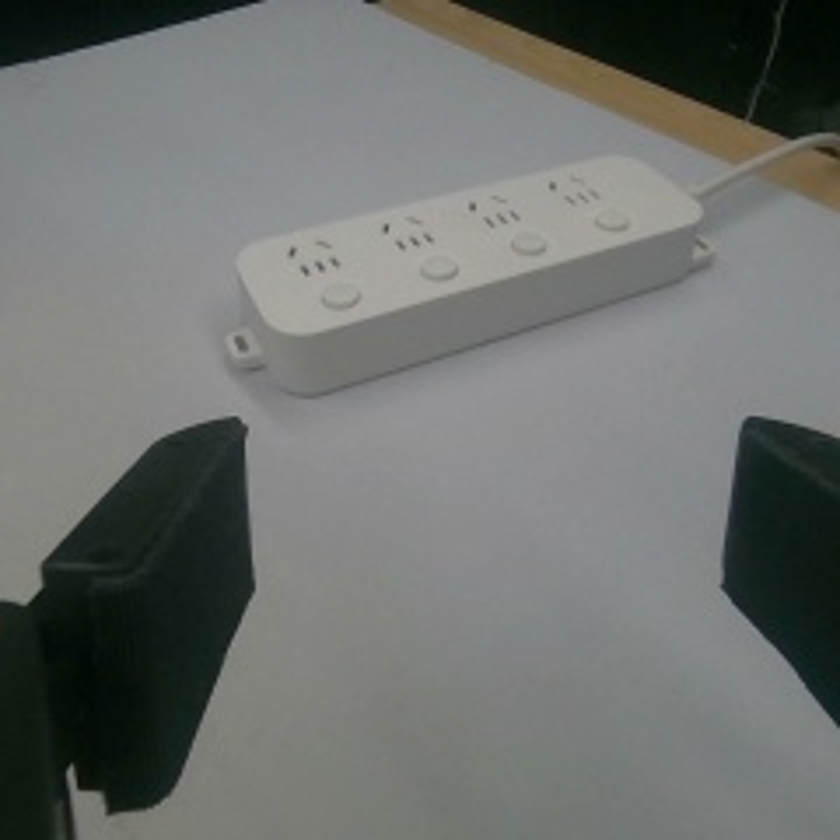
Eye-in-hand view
In real life, the power strip is about 20.8 centimetres long.
The power strip is at a depth of 29.4 centimetres.
